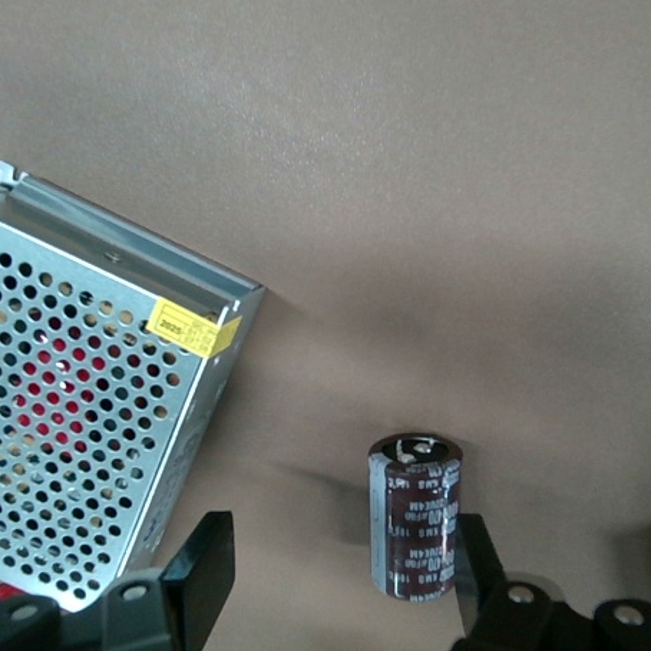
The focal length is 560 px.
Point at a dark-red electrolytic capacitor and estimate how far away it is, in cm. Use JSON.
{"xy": [416, 518], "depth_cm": 17.0}
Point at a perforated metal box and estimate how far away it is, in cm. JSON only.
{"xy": [58, 428], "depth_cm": 16.2}
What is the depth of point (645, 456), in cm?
18.8
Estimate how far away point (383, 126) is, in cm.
17.1
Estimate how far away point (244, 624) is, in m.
0.216
